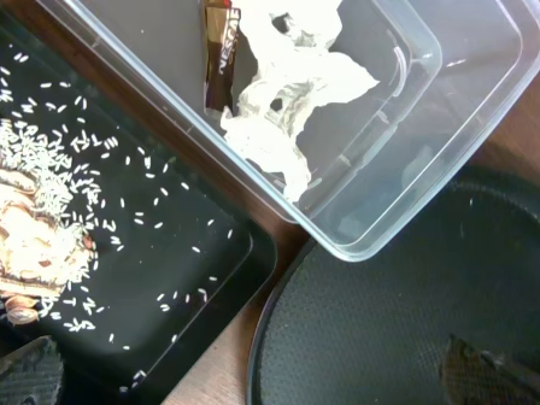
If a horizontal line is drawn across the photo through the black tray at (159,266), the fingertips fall below it.
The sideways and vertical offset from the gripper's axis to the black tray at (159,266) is 7.5 centimetres left and 9.5 centimetres down.
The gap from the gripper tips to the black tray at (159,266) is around 22.1 centimetres.
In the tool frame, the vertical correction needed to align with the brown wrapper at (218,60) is 5.3 centimetres up.
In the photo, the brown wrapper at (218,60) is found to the left of the gripper.
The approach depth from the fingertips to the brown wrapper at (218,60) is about 19.9 centimetres.
